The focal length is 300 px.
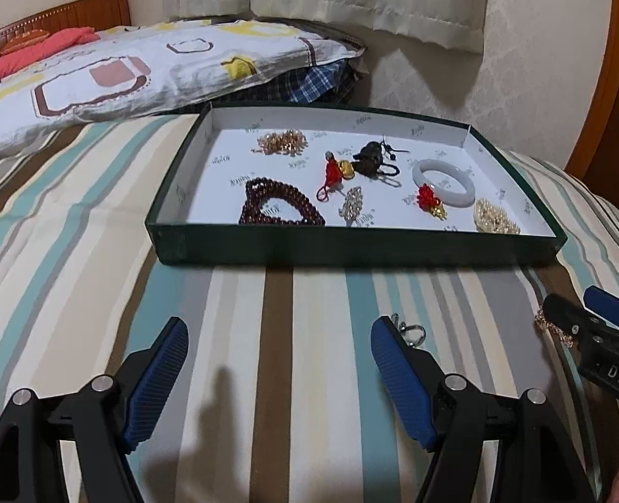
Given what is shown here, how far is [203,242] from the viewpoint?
0.545 ft

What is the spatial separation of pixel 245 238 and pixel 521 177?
280 mm

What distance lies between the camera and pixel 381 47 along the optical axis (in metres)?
0.771

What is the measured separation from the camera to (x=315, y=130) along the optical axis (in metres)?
0.327

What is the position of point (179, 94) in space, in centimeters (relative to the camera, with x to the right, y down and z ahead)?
(-25.3, -31.4, 50.7)

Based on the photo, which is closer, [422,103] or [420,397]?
[420,397]

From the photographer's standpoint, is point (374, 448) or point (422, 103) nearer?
point (374, 448)

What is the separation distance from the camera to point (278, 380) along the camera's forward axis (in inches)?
5.41

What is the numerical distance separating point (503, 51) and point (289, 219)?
31.46 inches

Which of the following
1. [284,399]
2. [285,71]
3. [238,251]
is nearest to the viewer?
[284,399]

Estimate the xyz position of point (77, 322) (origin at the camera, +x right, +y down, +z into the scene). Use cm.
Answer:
(-13.4, 4.3, 13.7)

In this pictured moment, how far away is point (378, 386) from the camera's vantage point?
0.140 meters

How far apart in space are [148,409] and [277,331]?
0.092m

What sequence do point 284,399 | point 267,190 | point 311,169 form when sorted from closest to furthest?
point 284,399, point 267,190, point 311,169

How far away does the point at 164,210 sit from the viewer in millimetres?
181

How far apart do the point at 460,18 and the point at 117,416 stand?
871 millimetres

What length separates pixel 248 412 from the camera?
4.88 inches

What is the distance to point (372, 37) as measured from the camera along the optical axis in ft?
2.511

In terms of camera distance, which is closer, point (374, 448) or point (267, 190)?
point (374, 448)

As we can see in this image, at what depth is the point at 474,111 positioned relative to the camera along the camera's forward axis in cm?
70.5

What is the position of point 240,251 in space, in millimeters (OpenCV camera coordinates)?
(-40, 0, 174)

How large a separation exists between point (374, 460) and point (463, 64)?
2.959 feet

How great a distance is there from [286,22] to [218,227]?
1070 millimetres
